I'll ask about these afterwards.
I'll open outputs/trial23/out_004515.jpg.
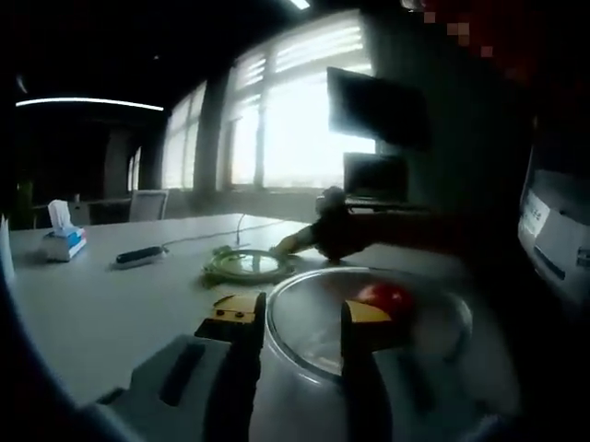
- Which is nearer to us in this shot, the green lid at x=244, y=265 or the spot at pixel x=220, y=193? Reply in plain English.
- Of the two, the green lid at x=244, y=265 and the spot at pixel x=220, y=193, the one nearest the camera is the green lid at x=244, y=265.
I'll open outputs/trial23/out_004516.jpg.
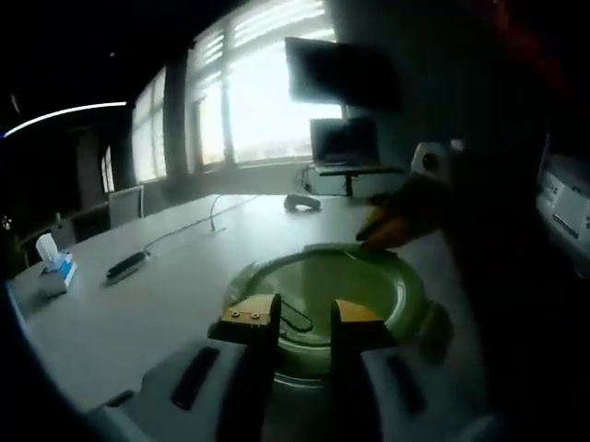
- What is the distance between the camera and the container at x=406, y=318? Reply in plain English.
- The distance between the lens and the container at x=406, y=318 is 0.10 m.
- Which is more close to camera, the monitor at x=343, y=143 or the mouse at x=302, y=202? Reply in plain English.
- Between the monitor at x=343, y=143 and the mouse at x=302, y=202, the one more in the foreground is the mouse.
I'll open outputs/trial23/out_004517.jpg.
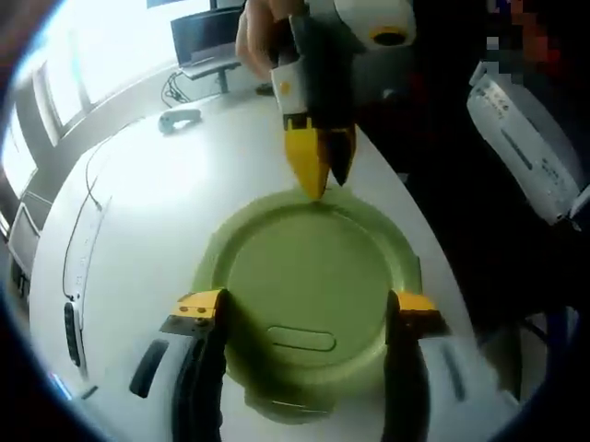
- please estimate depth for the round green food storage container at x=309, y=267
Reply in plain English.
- The camera's distance to the round green food storage container at x=309, y=267 comes out to 0.13 m.
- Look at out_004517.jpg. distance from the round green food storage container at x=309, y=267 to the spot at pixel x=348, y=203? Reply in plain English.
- Between the round green food storage container at x=309, y=267 and the spot at pixel x=348, y=203, the distance is 0.06 m.
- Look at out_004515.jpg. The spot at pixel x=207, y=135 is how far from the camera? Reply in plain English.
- The estimated depth of the spot at pixel x=207, y=135 from the camera is 2.24 m.
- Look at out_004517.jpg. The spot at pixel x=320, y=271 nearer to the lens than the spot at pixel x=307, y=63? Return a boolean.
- false
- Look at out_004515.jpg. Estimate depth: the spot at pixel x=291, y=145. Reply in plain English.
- The distance between the lens and the spot at pixel x=291, y=145 is 1.62 m.
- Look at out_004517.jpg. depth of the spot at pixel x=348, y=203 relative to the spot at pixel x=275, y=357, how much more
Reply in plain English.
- Behind the spot at pixel x=275, y=357, at a greater camera distance, sits the spot at pixel x=348, y=203, by 0.07 m.
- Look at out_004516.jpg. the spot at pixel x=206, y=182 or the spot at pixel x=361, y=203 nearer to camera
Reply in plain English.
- From the camera's viewpoint, the closer of the spot at pixel x=206, y=182 and the spot at pixel x=361, y=203 is the spot at pixel x=361, y=203.
